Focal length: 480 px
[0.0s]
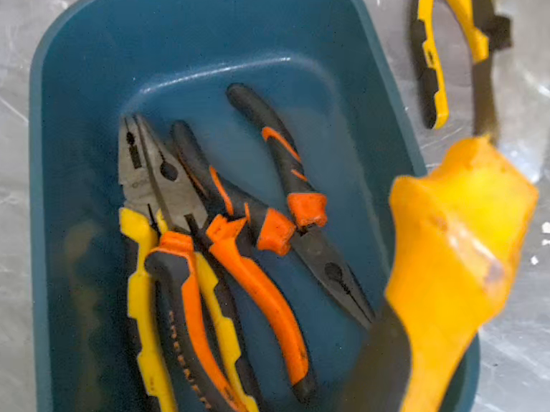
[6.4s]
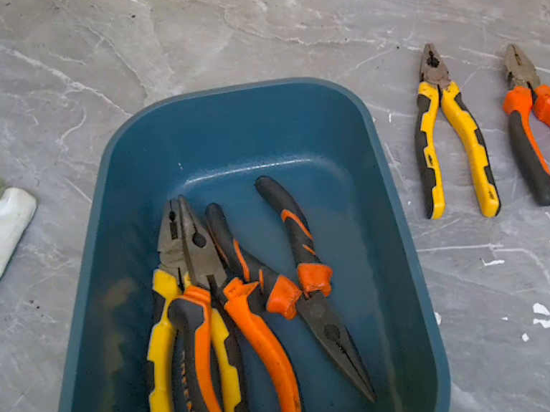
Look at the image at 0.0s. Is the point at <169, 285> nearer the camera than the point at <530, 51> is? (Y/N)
N.
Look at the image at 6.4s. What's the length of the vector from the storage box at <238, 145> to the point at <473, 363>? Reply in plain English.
A straight line from the storage box at <238, 145> to the point at <473, 363> would be 20.8 cm long.
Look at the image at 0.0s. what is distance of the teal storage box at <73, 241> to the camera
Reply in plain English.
The teal storage box at <73, 241> lies at roughly 23.4 cm from the camera.
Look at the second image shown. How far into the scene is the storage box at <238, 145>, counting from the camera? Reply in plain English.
The distance between the camera and the storage box at <238, 145> comes out to 35.2 cm.
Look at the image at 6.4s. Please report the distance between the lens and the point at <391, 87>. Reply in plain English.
The estimated depth of the point at <391, 87> from the camera is 40.7 cm.
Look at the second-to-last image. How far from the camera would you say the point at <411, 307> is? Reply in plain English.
From the lens, the point at <411, 307> is about 6.9 cm away.
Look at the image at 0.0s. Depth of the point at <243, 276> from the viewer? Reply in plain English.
Looking through the camera, the point at <243, 276> is about 24.4 cm away.
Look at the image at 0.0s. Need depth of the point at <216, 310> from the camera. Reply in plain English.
From where the picture was taken, the point at <216, 310> is about 24.0 cm away.
